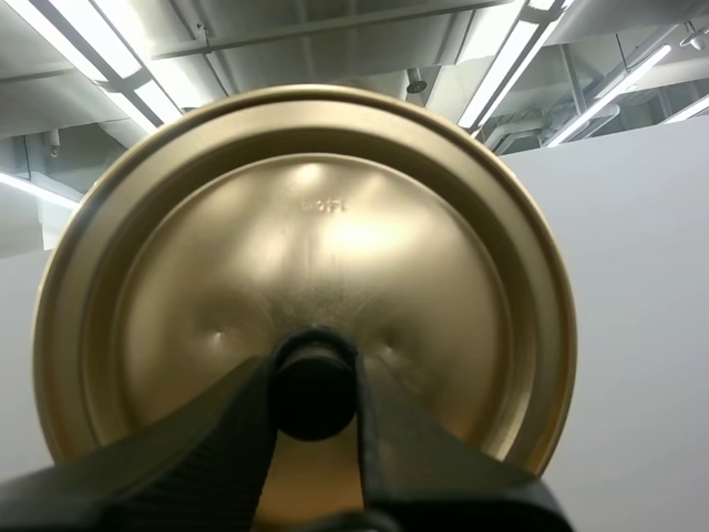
Quick one: depth of point (244, 21), in metres? -> 1.83 meters
Tell me which of point (627, 23) and point (603, 427) sits nearer to the lens. -> Point (603, 427)
Can you tell how far point (655, 221) is from the camera, in metres? -> 0.42 meters
distance camera point (649, 142)
Report lengths in metres. -> 0.44 meters
the depth at point (463, 98), in metres? -> 3.10 meters
Estimate the distance from the camera to point (511, 93). Report lengths in metres. -> 2.86 meters
Work out how far point (244, 21) is from point (603, 427). Report lengths in metres. -> 2.01 meters
What's the as-the-crow-flies distance from point (511, 93) to point (655, 221), in metres? -> 2.77 meters
